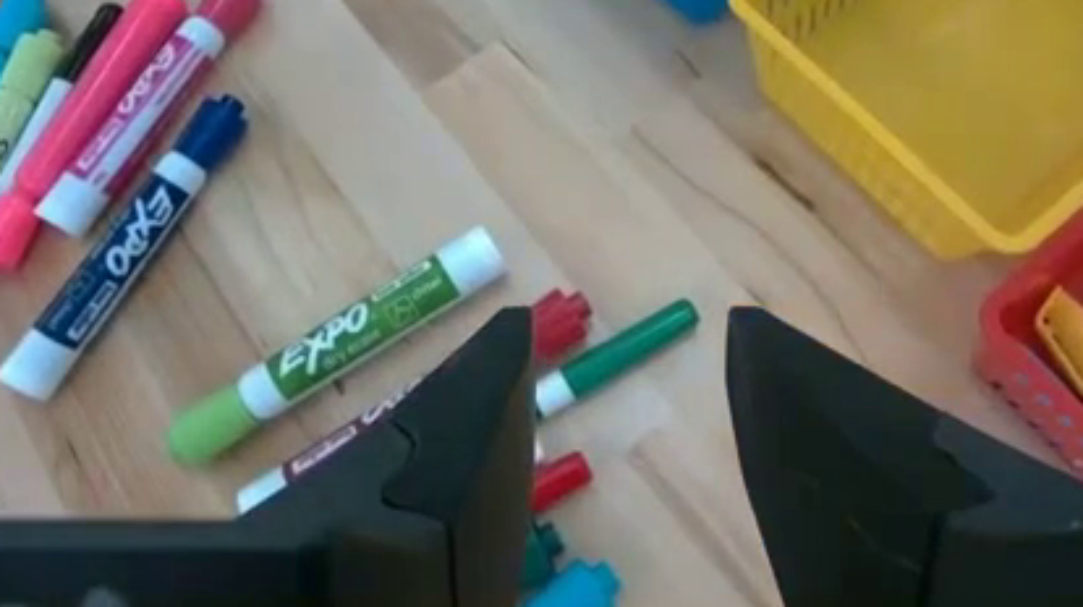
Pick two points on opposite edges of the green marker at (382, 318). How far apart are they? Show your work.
True size ~ 12.0 cm
Edge pixels: (170, 452), (498, 246)
Size in the image = sqrt((498 - 170)**2 + (452 - 246)**2) = 387 px
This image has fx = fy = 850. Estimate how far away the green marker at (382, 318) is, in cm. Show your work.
Depth = focal length * true size / size in the image = 850 * 12.0 / 387 = 26.4 cm
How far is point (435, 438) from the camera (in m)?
0.07
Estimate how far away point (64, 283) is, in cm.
28.7
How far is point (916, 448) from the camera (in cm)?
6.8
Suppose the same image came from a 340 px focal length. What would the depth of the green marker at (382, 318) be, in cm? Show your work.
Depth = focal length * true size / size in the image = 340 * 12.0 / 387 = 10.5 cm
